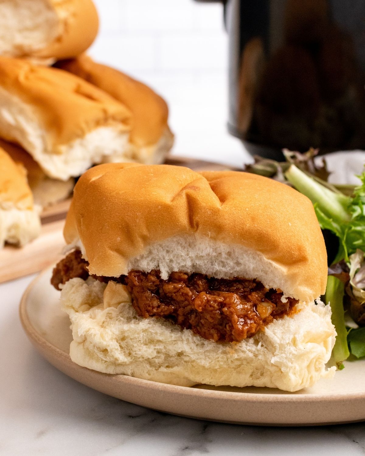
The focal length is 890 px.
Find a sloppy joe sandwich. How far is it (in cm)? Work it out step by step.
Position in the image: (195, 277)
Edge pixels: (65, 238), (330, 318)
Size in the image = √((330 − 65)² + (318 − 238)²) = 277 px
True size ≈ 9.9 cm
Depth = focal length × true size ÷ size in the image = 890 × 9.9 ÷ 277 = 31.8 cm
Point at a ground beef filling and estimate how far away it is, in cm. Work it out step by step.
Position in the image: (193, 299)
Edge pixels: (54, 272), (290, 312)
Size in the image = √((290 − 54)² + (312 − 272)²) = 239 px
True size ≈ 8.6 cm
Depth = focal length × true size ÷ size in the image = 890 × 8.6 ÷ 239 = 32.0 cm
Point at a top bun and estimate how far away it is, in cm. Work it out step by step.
Position in the image: (197, 225)
Edge pixels: (71, 205), (325, 247)
Size in the image = √((325 − 71)² + (247 − 205)²) = 257 px
True size ≈ 9.1 cm
Depth = focal length × true size ÷ size in the image = 890 × 9.1 ÷ 257 = 31.5 cm
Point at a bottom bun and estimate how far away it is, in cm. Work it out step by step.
Position in the image: (189, 350)
Edge pixels: (72, 329), (335, 368)
Size in the image = √((335 − 72)² + (368 − 329)²) = 266 px
True size ≈ 9.4 cm
Depth = focal length × true size ÷ size in the image = 890 × 9.4 ÷ 266 = 31.5 cm
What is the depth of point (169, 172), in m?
0.335
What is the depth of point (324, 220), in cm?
38.0
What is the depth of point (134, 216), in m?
0.315
